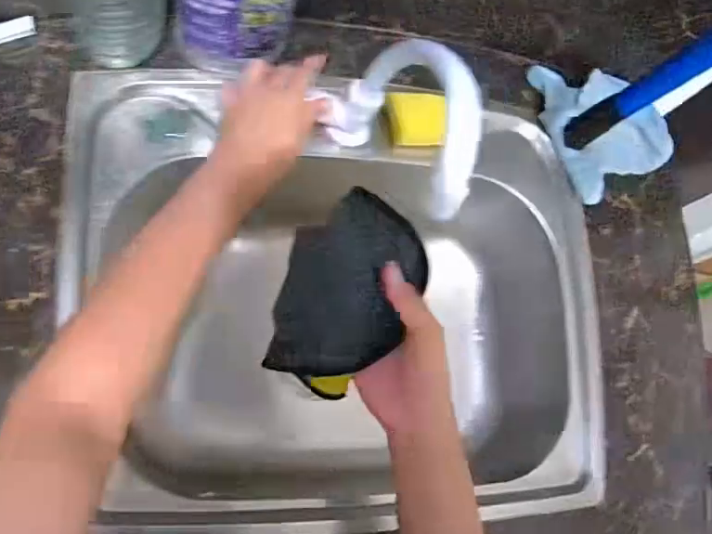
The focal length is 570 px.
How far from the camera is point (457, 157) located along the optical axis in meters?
0.31

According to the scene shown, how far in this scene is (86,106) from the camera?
1.564 feet

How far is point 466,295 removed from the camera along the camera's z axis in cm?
69.8

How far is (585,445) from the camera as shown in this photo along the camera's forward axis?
550 millimetres

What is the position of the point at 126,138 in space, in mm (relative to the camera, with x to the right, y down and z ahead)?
(-203, -124, 486)

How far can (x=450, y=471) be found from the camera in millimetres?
364

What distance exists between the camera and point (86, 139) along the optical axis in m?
0.47

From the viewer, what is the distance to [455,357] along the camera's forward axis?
0.70 metres

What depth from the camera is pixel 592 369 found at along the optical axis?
0.57 meters

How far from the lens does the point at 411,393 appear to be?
378mm
